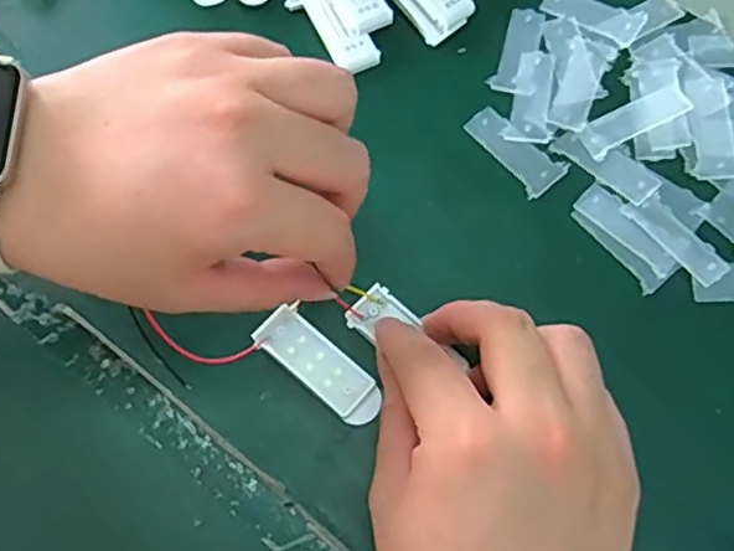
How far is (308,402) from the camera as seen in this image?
30.4 cm

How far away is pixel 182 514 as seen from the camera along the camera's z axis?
0.29m

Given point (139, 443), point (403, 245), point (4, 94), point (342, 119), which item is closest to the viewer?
point (4, 94)

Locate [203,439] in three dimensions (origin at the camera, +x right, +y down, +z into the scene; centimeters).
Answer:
(-6.5, 6.5, 30.0)

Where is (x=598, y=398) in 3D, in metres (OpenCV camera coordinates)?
(0.076, 0.041, 0.250)

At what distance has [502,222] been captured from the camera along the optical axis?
13.17 inches

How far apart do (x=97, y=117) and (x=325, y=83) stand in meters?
0.07

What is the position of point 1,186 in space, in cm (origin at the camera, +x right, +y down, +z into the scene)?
(-10.8, -2.6, 22.2)

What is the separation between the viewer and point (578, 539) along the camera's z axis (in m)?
0.24

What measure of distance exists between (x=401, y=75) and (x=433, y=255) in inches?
3.70

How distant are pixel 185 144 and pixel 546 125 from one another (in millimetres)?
184

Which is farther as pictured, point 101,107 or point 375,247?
point 375,247

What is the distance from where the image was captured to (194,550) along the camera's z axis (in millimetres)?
284

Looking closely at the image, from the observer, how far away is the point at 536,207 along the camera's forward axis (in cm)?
33.5

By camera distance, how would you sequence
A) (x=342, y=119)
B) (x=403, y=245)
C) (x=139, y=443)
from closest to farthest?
1. (x=342, y=119)
2. (x=139, y=443)
3. (x=403, y=245)

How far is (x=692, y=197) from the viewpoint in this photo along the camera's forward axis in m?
0.33

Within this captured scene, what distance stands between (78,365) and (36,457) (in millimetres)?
39

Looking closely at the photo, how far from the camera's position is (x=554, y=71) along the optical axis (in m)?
0.36

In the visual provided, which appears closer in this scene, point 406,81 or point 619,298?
point 619,298

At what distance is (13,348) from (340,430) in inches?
5.62

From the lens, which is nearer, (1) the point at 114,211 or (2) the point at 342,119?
(1) the point at 114,211

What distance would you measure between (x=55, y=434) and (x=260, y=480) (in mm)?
86

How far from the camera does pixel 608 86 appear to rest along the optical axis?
353mm
